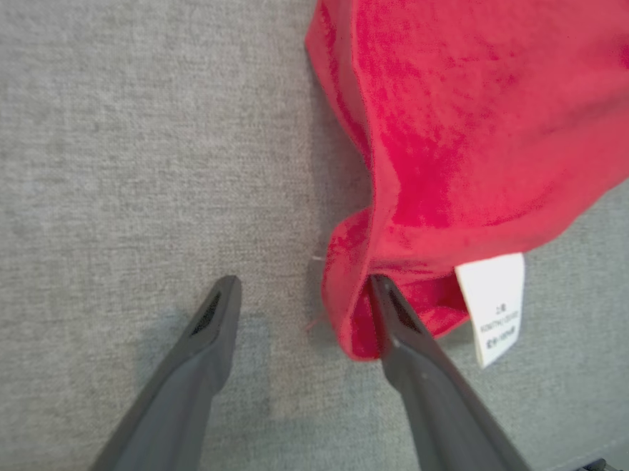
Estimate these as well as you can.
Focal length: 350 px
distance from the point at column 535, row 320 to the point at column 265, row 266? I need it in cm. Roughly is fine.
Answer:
11 cm
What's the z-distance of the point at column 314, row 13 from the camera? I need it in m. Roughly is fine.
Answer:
0.12 m
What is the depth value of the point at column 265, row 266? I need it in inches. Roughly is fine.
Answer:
4 in
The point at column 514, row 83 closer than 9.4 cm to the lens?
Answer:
nope
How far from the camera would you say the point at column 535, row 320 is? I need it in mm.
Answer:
136 mm
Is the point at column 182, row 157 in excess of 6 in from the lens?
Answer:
nope
